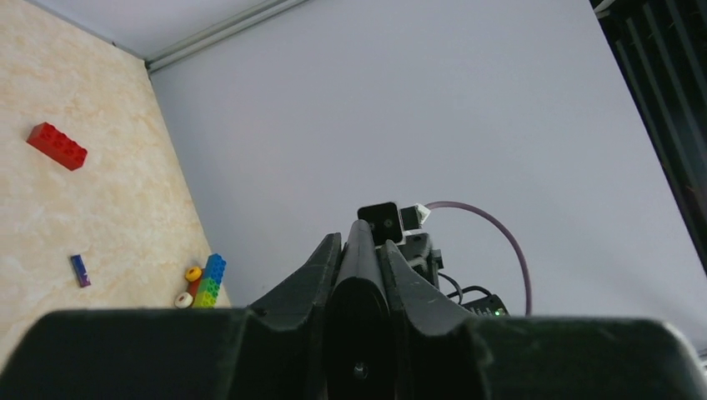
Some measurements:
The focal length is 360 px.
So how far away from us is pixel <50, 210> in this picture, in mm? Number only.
460
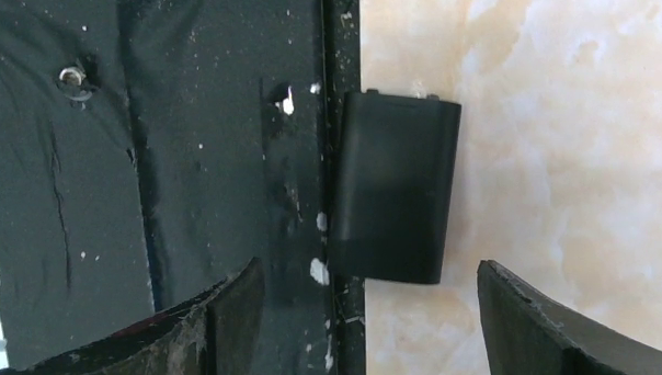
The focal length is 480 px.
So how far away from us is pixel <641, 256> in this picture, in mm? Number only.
161
